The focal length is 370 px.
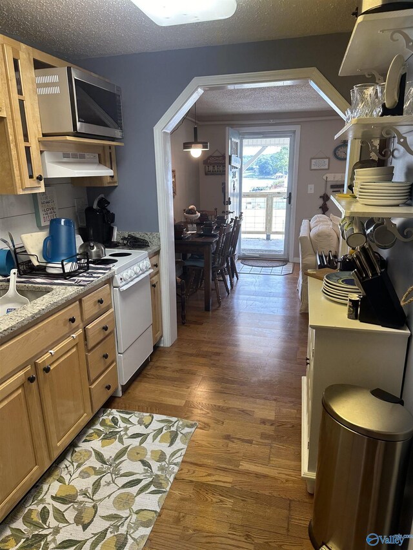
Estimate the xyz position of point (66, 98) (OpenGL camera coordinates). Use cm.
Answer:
(-84, 106, -222)

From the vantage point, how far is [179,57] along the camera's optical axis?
2.73 meters

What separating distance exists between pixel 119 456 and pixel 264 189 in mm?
5560

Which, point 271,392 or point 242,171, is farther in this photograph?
point 242,171

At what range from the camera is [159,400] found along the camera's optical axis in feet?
8.53

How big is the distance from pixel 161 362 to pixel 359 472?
201cm

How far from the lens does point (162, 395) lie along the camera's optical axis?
2.66 metres

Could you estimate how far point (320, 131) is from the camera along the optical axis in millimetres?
5957

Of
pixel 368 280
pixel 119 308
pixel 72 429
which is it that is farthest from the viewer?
pixel 119 308

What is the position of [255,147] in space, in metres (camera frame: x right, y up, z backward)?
(0.87, 2.24, -6.51)

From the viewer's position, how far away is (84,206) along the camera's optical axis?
317 cm

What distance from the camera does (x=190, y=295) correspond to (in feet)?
15.6

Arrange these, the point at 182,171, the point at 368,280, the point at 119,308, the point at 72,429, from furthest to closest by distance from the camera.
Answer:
the point at 182,171
the point at 119,308
the point at 72,429
the point at 368,280

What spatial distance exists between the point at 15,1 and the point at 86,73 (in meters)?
0.53

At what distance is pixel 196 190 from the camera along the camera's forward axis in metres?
6.52

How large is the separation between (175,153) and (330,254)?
320cm

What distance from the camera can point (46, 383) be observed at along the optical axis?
1.79 metres

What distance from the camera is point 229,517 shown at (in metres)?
1.72

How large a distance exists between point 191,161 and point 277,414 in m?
4.75

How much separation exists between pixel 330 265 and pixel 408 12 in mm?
1741

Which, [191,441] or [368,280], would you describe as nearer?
[368,280]

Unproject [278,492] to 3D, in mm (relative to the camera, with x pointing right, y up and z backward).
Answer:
(361, -1094, -1851)

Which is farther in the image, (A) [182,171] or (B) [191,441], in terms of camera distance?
(A) [182,171]
